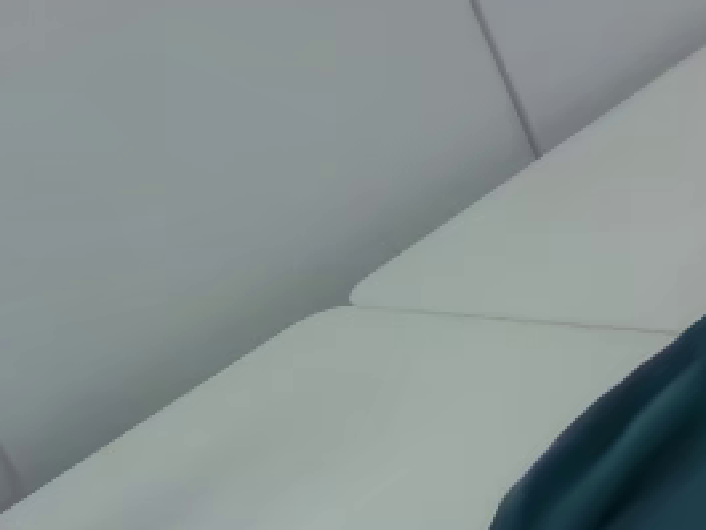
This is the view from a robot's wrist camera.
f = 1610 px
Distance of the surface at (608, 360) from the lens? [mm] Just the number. 718
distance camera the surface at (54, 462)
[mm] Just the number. 929
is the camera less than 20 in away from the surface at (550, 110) nope
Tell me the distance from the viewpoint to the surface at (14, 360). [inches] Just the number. 35.9
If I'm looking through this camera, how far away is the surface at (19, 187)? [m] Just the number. 0.904
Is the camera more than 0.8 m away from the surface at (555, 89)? yep
